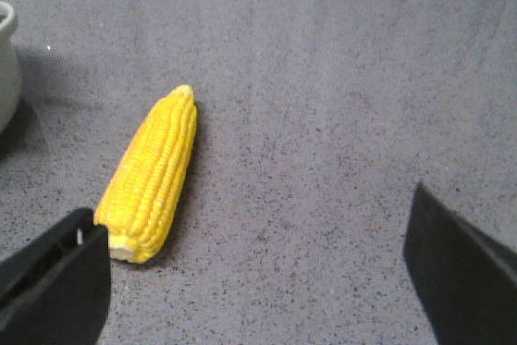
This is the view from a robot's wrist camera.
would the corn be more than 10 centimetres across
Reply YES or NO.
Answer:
NO
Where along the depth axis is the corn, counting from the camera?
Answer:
Approx. 29.9 centimetres
